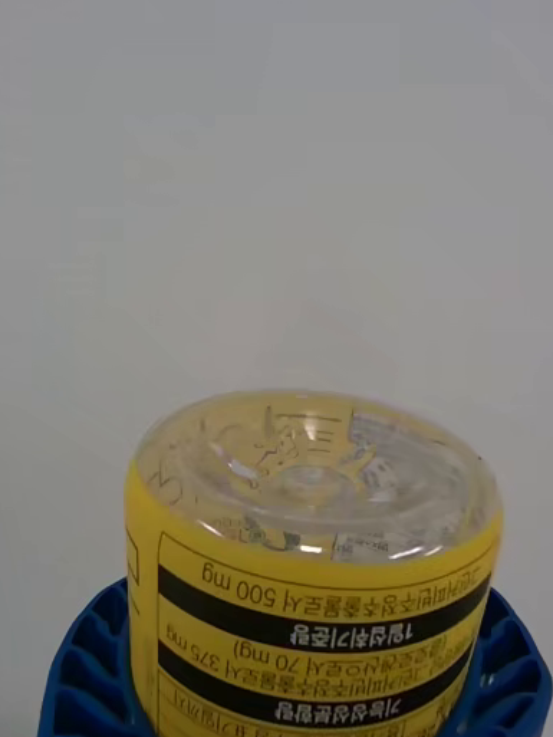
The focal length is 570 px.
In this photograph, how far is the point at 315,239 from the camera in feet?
0.668

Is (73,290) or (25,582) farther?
(25,582)

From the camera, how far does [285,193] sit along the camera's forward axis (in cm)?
20.1

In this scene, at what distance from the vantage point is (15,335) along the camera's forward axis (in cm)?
21.7

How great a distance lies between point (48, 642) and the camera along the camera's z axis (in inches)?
10.26

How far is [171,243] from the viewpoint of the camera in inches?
8.13

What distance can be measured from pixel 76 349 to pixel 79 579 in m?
0.107

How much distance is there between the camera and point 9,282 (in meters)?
0.212

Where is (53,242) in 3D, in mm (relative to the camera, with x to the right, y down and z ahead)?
(-81, -46, 208)

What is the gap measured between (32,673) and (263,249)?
233 mm

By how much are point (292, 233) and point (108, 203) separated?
6.7 centimetres

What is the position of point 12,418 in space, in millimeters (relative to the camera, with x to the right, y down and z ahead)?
(-106, 20, 226)

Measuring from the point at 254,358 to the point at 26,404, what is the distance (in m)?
0.094

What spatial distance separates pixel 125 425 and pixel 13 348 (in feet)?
0.171

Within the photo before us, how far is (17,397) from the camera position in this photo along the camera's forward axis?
0.734 ft

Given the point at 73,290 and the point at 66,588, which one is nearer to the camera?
the point at 73,290

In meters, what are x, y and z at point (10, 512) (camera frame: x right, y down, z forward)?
(-0.114, 0.062, 0.239)

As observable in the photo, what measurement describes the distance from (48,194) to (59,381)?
69mm

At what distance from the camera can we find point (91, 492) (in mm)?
234

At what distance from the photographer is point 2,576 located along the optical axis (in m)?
0.250
